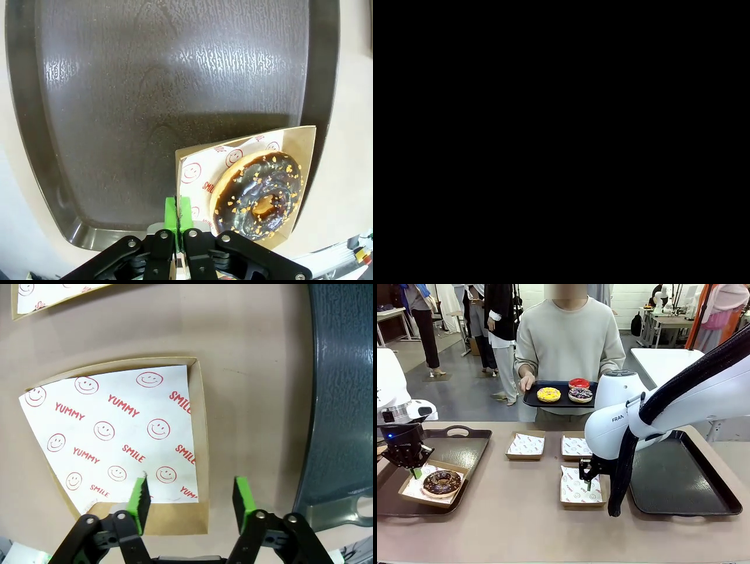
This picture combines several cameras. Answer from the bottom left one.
greater camera distance (the desk at x=251, y=342, point x=215, y=511):
Point x=215, y=511.
estimated 3D distance, the desk at x=251, y=342 to point x=135, y=554:
14.3 cm.
point x=135, y=554/the printed liner at x=111, y=430 closer to camera:
Point x=135, y=554.
point x=178, y=477 z-depth:
18.3 cm.
point x=335, y=498 to point x=260, y=506 straight line:
9.0 cm.
depth excess of point x=260, y=506 over point x=258, y=345:
5.8 cm.
viewer distance to point x=335, y=498:
18.3 cm.
